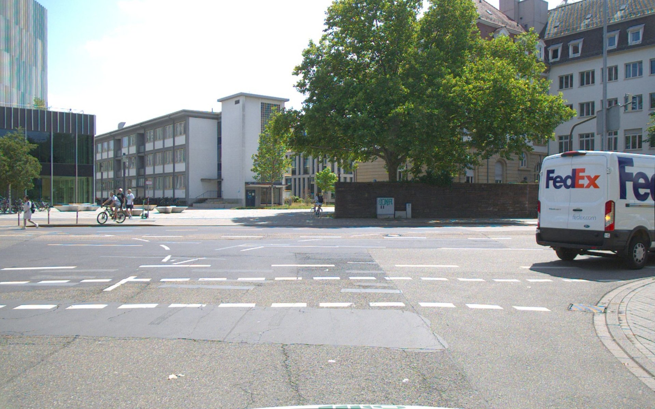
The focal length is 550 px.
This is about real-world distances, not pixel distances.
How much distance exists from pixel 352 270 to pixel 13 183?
38.4 metres

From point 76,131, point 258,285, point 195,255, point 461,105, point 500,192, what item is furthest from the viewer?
point 76,131

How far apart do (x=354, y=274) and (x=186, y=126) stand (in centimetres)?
6147

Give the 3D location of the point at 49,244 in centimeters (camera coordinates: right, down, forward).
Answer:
(-864, 126, 1684)

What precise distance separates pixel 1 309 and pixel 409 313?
216 inches

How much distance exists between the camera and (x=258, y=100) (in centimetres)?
6693

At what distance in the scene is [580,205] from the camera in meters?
12.2

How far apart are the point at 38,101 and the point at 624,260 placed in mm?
74738

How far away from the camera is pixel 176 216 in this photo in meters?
39.0

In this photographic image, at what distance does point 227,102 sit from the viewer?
68.3 m

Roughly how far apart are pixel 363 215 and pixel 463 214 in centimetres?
702

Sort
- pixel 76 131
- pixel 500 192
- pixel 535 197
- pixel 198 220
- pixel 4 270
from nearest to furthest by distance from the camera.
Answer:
pixel 4 270 < pixel 535 197 < pixel 198 220 < pixel 500 192 < pixel 76 131

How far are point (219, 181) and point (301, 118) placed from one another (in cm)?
3426

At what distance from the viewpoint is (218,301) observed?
8051 mm

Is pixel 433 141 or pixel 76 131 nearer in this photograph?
pixel 433 141

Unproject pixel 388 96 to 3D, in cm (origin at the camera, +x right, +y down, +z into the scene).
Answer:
(345, -621, 3416)

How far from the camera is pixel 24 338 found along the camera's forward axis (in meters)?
6.15

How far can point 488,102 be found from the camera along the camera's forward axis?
107 ft

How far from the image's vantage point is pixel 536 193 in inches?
521

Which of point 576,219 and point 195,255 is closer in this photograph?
point 576,219

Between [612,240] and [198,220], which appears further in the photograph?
[198,220]

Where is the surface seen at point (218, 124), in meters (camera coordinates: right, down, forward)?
(-14.75, -9.35, 70.82)

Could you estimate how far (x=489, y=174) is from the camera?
54232mm
